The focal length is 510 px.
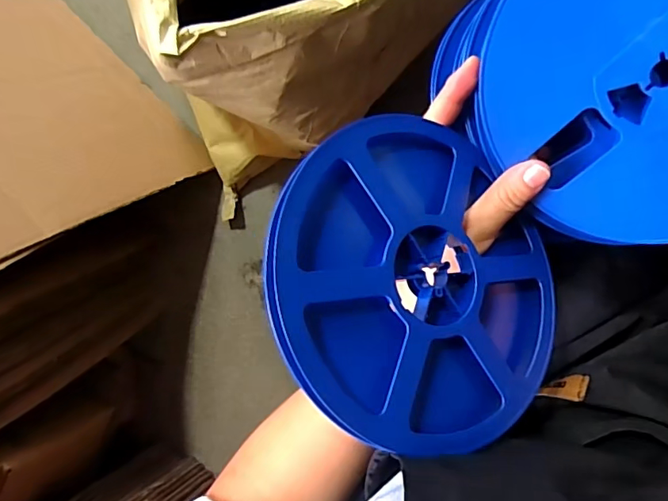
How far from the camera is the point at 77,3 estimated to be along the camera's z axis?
2.674 feet

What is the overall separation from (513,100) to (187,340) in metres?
0.723

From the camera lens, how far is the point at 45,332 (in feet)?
2.131

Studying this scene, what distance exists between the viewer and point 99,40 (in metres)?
0.810

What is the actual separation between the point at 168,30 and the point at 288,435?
0.997 feet

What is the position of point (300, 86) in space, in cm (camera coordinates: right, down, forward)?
(-3.4, -16.5, 51.3)

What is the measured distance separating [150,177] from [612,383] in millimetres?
632

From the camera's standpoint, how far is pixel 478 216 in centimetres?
29.1

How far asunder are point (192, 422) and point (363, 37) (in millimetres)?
674

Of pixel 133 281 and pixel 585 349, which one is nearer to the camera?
pixel 585 349

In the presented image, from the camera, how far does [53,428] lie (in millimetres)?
655

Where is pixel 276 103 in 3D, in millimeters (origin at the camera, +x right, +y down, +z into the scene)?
(-59, -151, 522)

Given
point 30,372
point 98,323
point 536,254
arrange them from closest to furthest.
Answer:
point 536,254, point 30,372, point 98,323

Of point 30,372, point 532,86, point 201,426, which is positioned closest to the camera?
point 532,86

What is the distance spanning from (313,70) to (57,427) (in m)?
0.553

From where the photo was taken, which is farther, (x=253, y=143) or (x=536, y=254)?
(x=253, y=143)

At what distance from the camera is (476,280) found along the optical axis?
0.913 ft

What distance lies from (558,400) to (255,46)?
1.168 ft

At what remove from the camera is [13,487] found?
60.2 centimetres

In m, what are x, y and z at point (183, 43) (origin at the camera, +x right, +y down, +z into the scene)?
(-0.114, -0.157, 0.385)

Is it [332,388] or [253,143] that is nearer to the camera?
[332,388]

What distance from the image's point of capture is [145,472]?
78.3 cm

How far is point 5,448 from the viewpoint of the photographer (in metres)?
0.577
